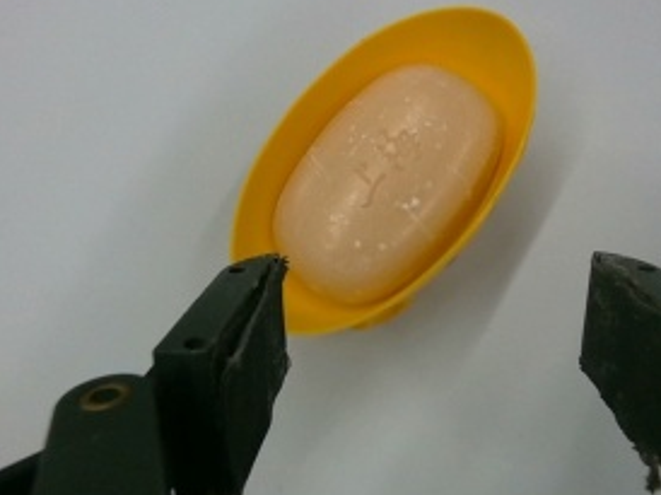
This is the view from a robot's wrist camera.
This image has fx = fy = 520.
[request] Measure the beige oval soap bar at pixel column 384, row 191 for me, longest side.
1: 2.3 inches
2: 0.9 inches
3: 1.5 inches
4: 3.7 inches
[reply] 4
